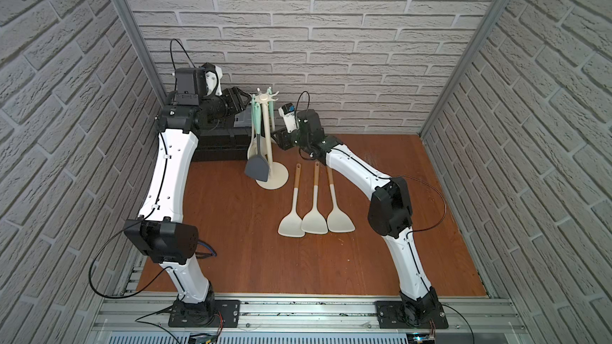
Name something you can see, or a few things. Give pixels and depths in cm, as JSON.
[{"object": "cream spatula mint handle", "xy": [271, 105], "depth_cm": 83.0}, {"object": "blue handled pliers", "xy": [199, 255], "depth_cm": 86.8}, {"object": "aluminium mounting rail", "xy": [143, 315], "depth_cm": 62.4}, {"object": "grey spatula mint handle", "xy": [257, 167], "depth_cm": 91.6}, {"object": "cream utensil rack stand", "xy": [278, 176], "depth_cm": 106.6}, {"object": "black plastic toolbox", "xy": [220, 144], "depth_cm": 102.6}]
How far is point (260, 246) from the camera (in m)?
0.887
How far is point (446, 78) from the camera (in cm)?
104.3
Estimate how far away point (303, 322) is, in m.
0.749
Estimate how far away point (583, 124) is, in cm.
58.1
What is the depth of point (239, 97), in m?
0.668
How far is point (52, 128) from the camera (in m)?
0.586
